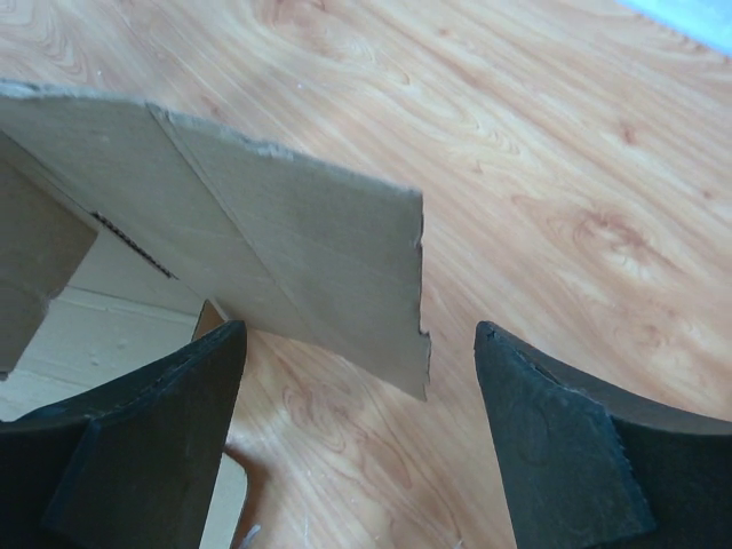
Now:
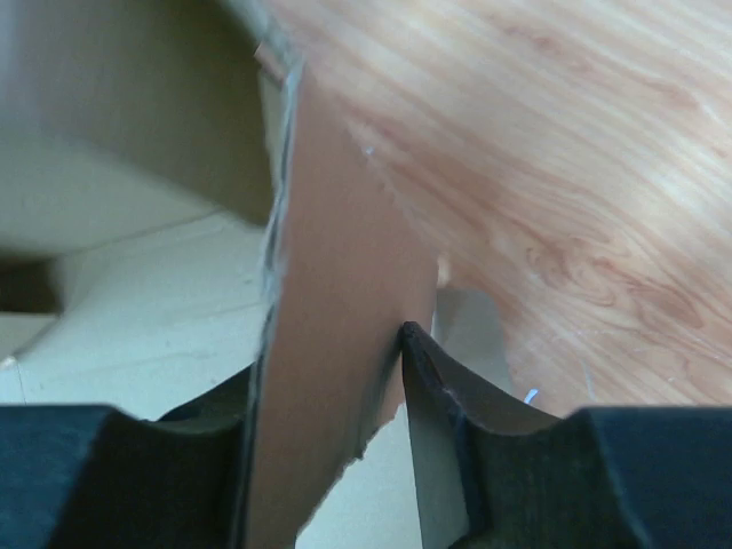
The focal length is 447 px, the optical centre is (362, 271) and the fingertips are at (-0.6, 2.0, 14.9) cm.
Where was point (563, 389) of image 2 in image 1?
[283, 531]
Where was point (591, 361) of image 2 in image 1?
[313, 505]
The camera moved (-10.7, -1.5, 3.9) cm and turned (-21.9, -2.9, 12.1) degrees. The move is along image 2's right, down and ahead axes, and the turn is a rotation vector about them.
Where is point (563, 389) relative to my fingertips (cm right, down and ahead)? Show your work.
In image 1: (283, 531)
Lens distortion: small
Corrected for the turn = (283, 531) rotated by (21.9, 2.9, -12.1) degrees = (347, 343)
Disparity in x = 347 - 563 = -216 px
Pixels from centre = 347 - 362 = -15 px
Depth = (focal length * move right - pixels from centre * move ahead) / disparity = (447 * (-10.7) - (-15) * 3.9) / (-216) = (-4782.9 - (-58.5)) / (-216) = -4724.4 / (-216) = 21.9 cm
Right of the camera = (x - centre x) * depth / focal length = (563 - 362) * 21.9 / 447 = 9.8 cm
Down from the camera = (y - centre y) * depth / focal length = (389 - 271) * 21.9 / 447 = 5.8 cm
Offset = (right, down, depth) - fingertips = (9.8, 5.8, 21.9) - (-0.6, 2.0, 14.9) = (10.4, 3.8, 7.0) cm
If I closed now, would that point be between the fingertips? no
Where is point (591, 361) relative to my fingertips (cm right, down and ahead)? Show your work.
In image 1: (313, 505)
Lens distortion: small
Corrected for the turn = (313, 505) rotated by (21.9, 2.9, -12.1) degrees = (368, 319)
Disparity in x = 368 - 591 = -223 px
Pixels from centre = 368 - 362 = 6 px
Depth = (focal length * move right - pixels from centre * move ahead) / disparity = (447 * (-10.7) - 6 * 3.9) / (-223) = (-4782.9 - 23.4) / (-223) = -4806.3 / (-223) = 21.6 cm
Right of the camera = (x - centre x) * depth / focal length = (591 - 362) * 21.6 / 447 = 11.1 cm
Down from the camera = (y - centre y) * depth / focal length = (361 - 271) * 21.6 / 447 = 4.3 cm
Offset = (right, down, depth) - fingertips = (11.1, 4.3, 21.6) - (-0.6, 2.0, 14.9) = (11.7, 2.3, 6.7) cm
If I closed now, would that point be between the fingertips? no
